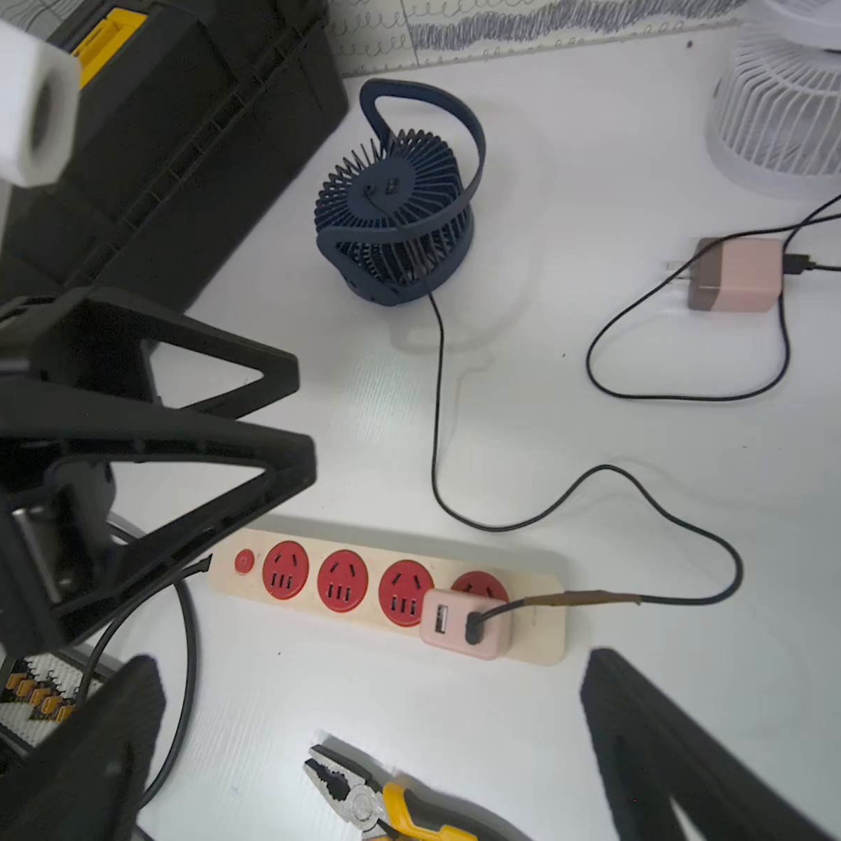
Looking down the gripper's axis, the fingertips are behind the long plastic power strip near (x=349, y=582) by 174 millimeters.
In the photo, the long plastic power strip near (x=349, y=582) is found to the left of the gripper.
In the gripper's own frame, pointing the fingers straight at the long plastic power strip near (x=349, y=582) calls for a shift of 15 millimeters to the left and 149 millimeters down.
